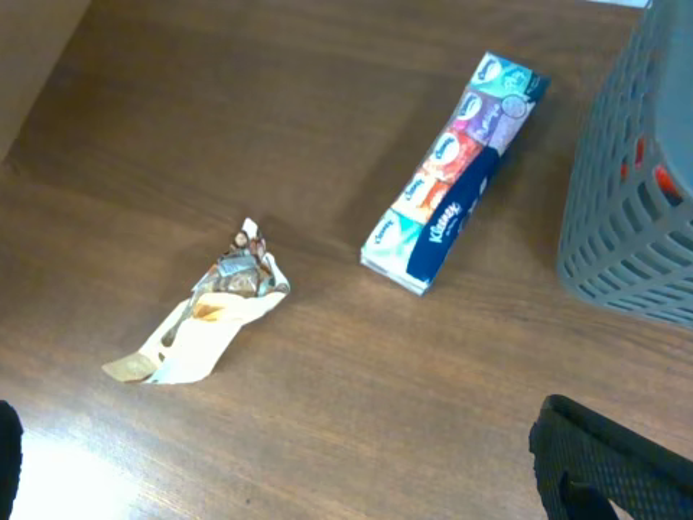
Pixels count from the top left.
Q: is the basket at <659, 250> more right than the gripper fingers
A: Yes.
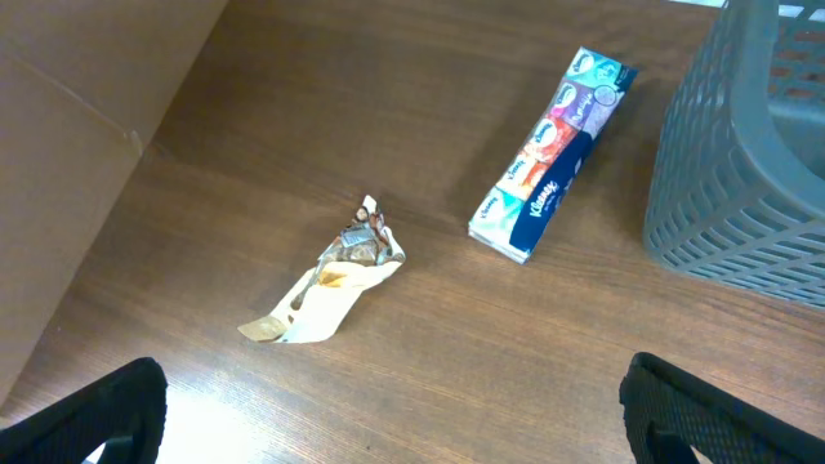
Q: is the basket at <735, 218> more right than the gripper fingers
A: Yes.
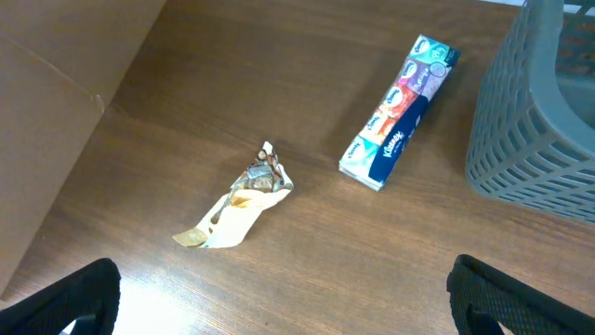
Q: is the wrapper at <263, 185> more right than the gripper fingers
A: No.
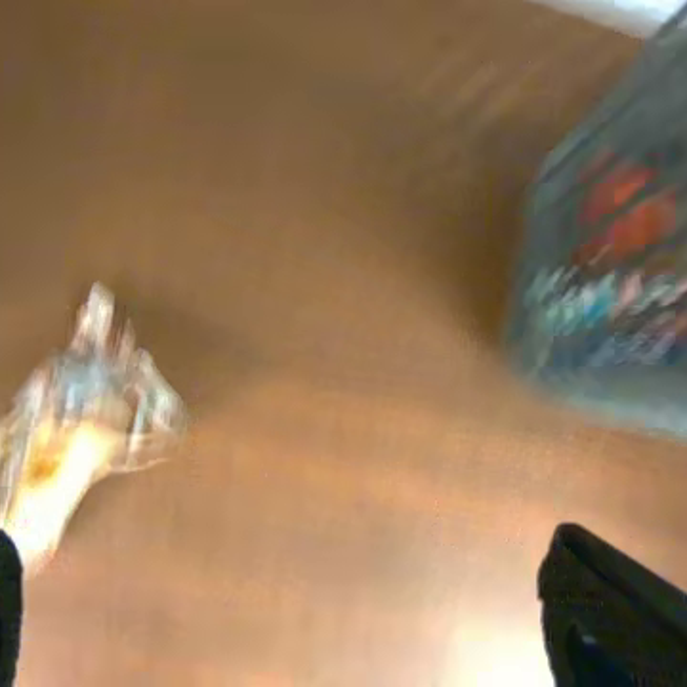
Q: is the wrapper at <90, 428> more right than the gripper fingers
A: No.
